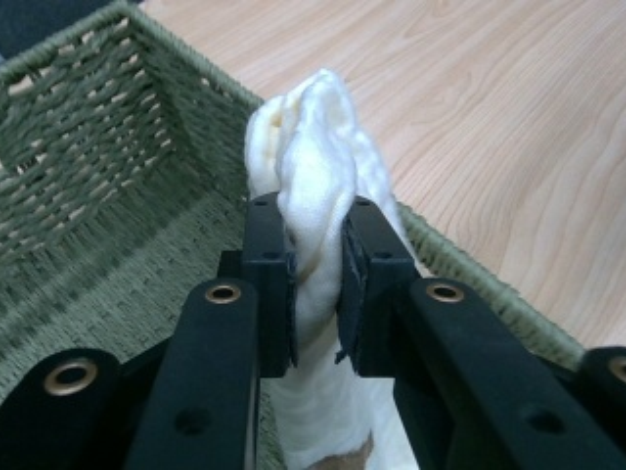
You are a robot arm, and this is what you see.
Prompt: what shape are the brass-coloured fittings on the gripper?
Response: They're round rings with a hole in the middle.

Prompt: Is it pixel x=167, y=63 or the white cloth @ x=313, y=187 that's farther from the camera?
Response: Pixel x=167, y=63.

Prompt: Give me the depth of pixel x=441, y=171. Roughly is fine.
Response: 309 mm.

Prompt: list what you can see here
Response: A white cloth, a green woven basket, black gripper jaws and a light wood-grain surface.

Prompt: In the actual world, the white cloth @ x=313, y=187 is how far from pixel x=28, y=292? Roughly is fine.
Response: The distance is about 220 mm.

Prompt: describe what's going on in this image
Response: A black two-jaw gripper is pinching a bunched-up white cloth over the edge of a green woven basket on a light wood-grain surface.

